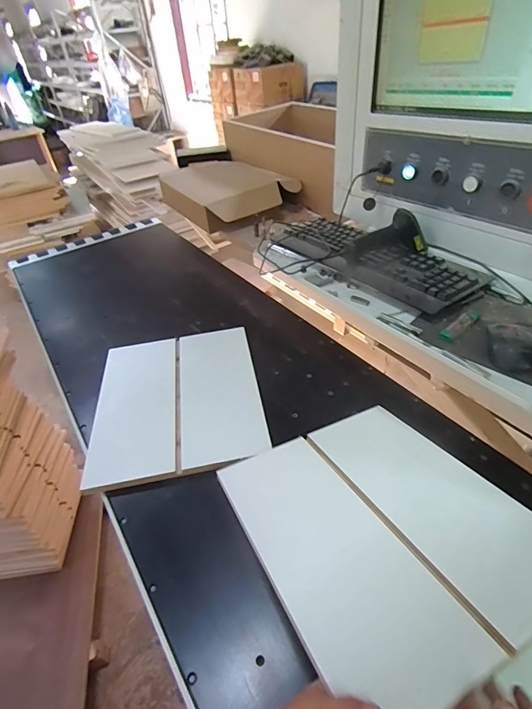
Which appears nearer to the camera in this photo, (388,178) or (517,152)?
(517,152)

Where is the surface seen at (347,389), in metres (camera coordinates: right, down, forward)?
(0.175, 0.075, 0.826)

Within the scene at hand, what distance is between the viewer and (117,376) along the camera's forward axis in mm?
875

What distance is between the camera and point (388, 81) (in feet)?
2.34

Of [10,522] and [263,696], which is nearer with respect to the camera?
[263,696]

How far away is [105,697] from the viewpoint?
1213mm

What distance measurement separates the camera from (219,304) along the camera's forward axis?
1.12 meters

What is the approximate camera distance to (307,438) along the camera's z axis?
0.70 m

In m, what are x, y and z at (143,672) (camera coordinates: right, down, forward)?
(-0.398, 1.030, 1.241)

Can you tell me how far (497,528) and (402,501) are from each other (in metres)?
0.12

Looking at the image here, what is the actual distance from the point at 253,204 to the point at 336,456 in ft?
2.64

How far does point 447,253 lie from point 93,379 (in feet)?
2.66

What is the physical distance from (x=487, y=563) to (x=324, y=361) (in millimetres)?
516

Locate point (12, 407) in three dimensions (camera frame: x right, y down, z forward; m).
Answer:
(-0.788, 0.166, 1.190)

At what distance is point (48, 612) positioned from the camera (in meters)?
1.31

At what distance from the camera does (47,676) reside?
1193 millimetres

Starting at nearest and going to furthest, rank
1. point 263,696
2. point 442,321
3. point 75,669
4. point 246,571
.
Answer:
point 263,696 < point 246,571 < point 442,321 < point 75,669

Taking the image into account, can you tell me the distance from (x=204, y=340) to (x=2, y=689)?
1291 millimetres

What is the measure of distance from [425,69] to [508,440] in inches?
40.26

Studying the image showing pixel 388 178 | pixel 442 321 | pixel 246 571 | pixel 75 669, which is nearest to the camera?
pixel 246 571

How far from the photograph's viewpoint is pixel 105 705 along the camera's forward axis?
1.20m

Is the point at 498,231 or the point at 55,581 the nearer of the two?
the point at 498,231

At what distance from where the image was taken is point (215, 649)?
0.49 m
